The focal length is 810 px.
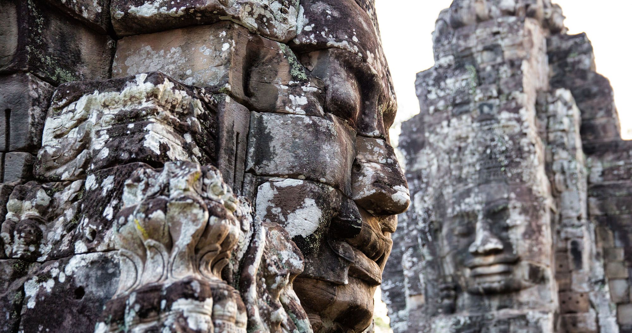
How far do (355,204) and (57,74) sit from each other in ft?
4.96

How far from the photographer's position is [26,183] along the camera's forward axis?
126 inches

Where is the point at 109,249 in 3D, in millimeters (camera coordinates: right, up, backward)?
(-703, -284, -2744)

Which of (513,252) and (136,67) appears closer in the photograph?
(136,67)

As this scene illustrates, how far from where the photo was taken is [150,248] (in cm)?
237

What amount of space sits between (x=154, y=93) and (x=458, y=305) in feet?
35.1

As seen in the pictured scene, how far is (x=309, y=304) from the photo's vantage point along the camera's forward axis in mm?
3764

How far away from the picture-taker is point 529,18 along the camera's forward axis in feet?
46.2

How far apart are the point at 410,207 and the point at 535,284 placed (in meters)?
2.67

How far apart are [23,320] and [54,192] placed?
1.81 feet

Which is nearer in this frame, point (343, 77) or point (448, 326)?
point (343, 77)

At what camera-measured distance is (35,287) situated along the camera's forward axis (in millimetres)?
2828

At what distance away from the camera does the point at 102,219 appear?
2.81 meters

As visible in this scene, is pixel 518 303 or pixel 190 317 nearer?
pixel 190 317

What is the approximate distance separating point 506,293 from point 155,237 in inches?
428

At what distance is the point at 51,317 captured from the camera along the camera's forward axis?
2744mm

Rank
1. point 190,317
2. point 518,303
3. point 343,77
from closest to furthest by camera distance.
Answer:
point 190,317, point 343,77, point 518,303

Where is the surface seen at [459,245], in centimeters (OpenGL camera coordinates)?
(232, -128, -1309)

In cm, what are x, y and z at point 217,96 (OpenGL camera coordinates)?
(-44, 31, -361)

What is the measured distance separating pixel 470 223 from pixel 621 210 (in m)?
2.77

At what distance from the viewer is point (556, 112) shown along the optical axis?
1366 cm

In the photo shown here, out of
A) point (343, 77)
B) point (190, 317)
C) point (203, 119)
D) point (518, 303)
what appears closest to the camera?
point (190, 317)

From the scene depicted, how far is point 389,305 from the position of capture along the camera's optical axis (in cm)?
1358
